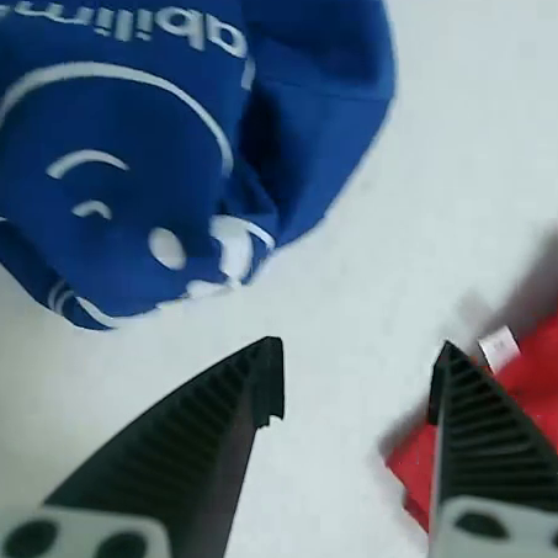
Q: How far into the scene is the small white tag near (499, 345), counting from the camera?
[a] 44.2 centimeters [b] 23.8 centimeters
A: b
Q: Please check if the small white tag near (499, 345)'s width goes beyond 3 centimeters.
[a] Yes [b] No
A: b
